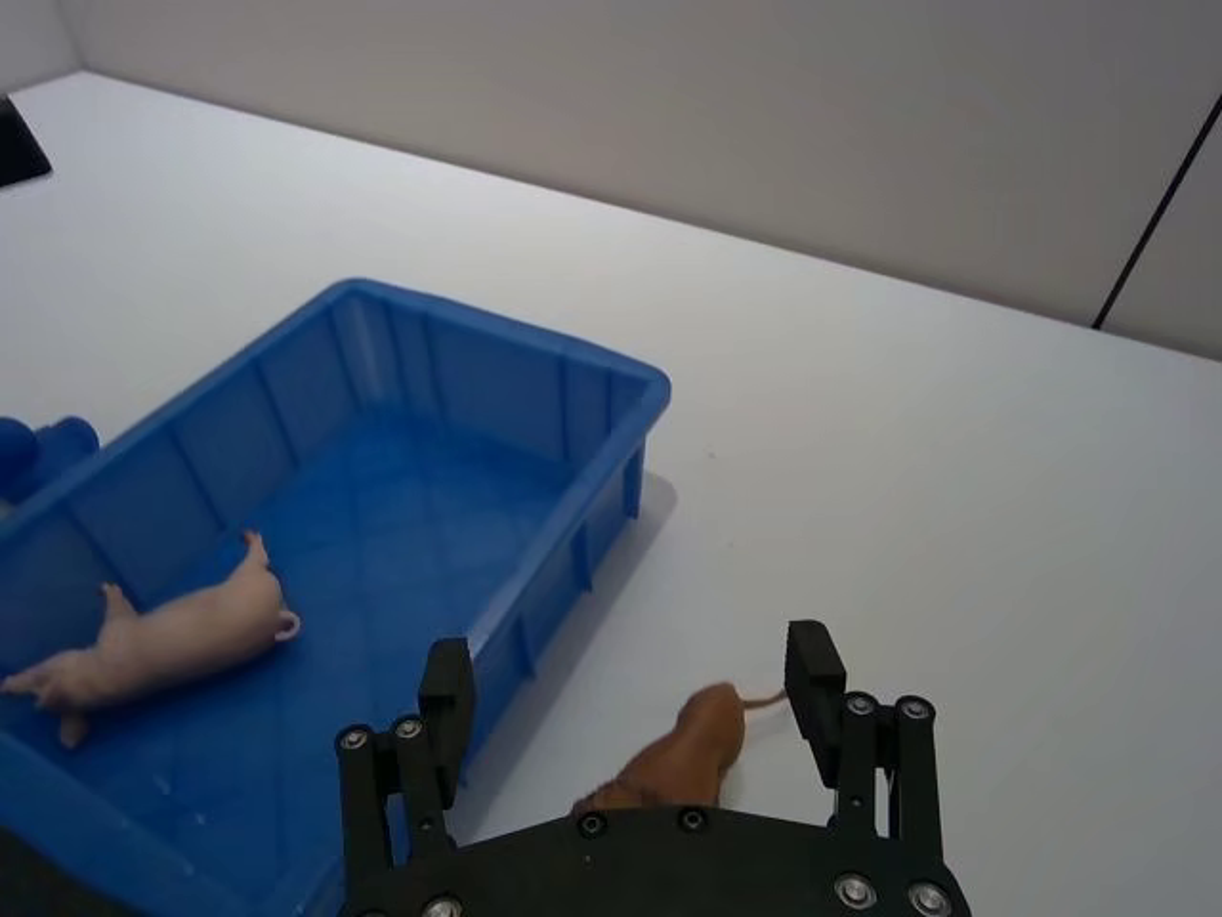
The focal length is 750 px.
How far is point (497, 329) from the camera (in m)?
0.337
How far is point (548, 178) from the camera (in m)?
0.603
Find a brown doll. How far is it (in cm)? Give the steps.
Position in the image: (692, 751)
Opposite edges: (663, 735), (718, 794)
Size in pixels = sqrt((718 - 663)^2 + (794 - 735)^2) = 81 px
True size ≈ 2.4 cm
Distance = focal length * true size / size in pixels = 750 * 2.4 / 81 = 22.2 cm
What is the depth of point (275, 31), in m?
0.640
